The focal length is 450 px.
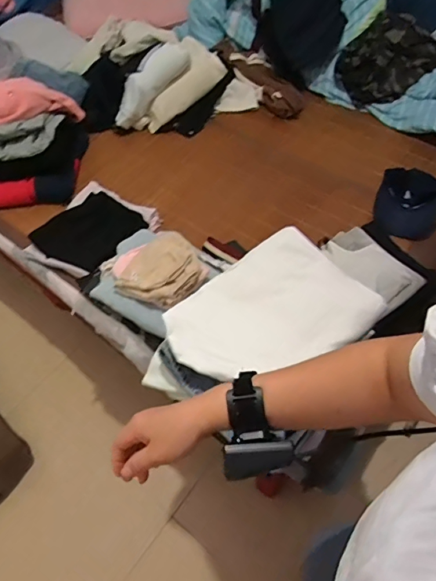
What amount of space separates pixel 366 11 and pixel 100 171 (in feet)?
3.33

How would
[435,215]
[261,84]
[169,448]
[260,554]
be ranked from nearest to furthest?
[169,448] → [260,554] → [435,215] → [261,84]

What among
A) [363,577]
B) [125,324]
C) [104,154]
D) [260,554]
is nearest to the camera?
[363,577]

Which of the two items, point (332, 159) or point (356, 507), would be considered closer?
point (356, 507)

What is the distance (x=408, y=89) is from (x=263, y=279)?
1.07 metres

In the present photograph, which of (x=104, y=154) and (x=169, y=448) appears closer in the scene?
(x=169, y=448)

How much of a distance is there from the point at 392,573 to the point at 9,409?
1.36m

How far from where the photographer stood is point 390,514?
0.839 feet

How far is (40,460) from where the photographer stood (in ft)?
4.43

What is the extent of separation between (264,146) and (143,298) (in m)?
0.82

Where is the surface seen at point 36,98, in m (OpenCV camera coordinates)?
(-0.538, -0.569, 1.333)

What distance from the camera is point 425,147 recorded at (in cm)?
140.6

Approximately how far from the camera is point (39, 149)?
1301 mm

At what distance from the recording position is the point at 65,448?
1.37m

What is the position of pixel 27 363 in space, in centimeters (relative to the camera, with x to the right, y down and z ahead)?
(-62.3, 23.9, 147.8)

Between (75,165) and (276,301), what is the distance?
3.169ft

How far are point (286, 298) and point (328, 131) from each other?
94.4cm

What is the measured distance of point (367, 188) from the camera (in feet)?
4.45

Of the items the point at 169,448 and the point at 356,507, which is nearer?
the point at 169,448

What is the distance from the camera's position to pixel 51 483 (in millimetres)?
1343

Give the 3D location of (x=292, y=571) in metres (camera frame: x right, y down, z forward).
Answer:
(0.184, 0.694, 1.113)

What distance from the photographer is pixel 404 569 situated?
0.23m

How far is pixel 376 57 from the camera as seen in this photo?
4.599 ft
